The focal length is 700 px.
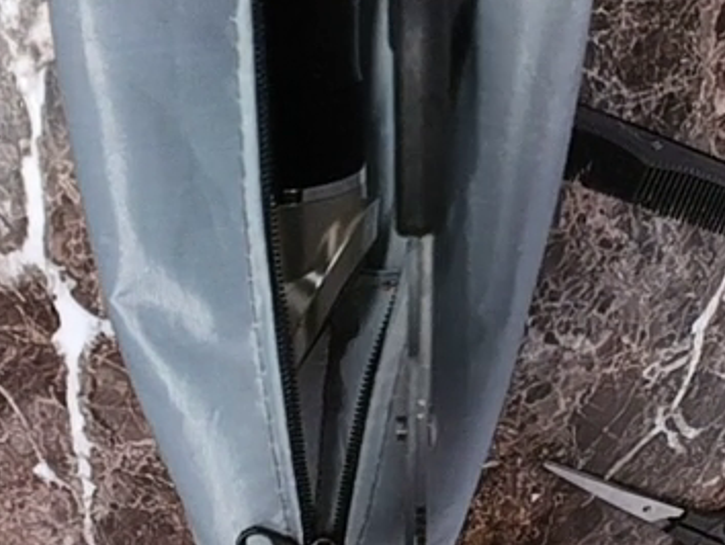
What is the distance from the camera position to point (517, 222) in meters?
0.10

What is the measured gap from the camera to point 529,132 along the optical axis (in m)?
0.09

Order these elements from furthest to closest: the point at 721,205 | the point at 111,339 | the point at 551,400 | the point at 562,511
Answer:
the point at 562,511 > the point at 551,400 > the point at 721,205 > the point at 111,339

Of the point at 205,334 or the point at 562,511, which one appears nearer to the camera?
the point at 205,334

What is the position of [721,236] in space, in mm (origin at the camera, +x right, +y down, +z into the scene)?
(128, -12, 227)

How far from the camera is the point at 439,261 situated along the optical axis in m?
0.10

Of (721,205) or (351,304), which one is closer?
(351,304)

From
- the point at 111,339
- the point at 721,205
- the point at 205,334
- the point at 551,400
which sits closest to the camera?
the point at 205,334

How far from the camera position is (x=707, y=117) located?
20.6 centimetres

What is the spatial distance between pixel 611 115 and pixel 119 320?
0.504ft

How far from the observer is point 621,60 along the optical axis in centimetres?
19.2

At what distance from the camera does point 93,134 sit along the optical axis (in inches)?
3.74

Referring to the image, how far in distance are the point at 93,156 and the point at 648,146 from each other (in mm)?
167

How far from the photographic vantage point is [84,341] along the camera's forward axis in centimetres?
19.6

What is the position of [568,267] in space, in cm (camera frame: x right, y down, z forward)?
(6.6, -0.1, 21.8)

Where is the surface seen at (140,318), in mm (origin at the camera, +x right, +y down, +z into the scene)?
(-35, 7, 106)

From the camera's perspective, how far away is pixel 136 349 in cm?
10.9

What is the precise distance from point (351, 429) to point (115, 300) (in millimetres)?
44

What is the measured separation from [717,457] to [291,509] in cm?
23.7

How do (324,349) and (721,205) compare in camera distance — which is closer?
(324,349)

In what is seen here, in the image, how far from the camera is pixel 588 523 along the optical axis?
27.7cm

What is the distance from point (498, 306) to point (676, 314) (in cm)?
16.5
